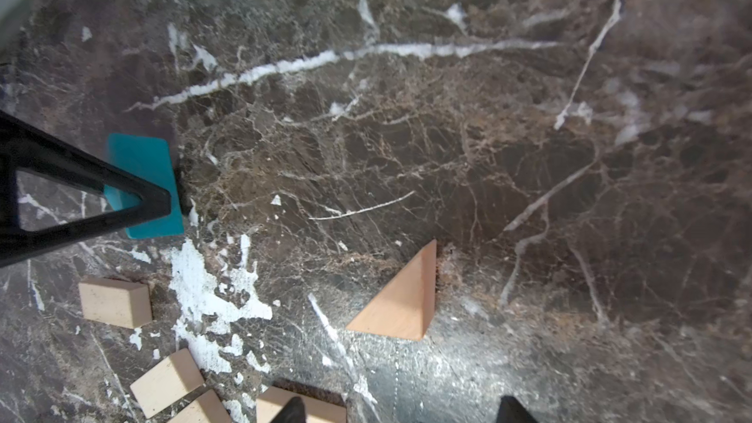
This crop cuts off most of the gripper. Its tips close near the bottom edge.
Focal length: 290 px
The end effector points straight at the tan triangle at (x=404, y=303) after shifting 0.1 centimeters right and 0.9 centimeters up.
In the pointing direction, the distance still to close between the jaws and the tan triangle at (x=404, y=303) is 4.4 centimeters.
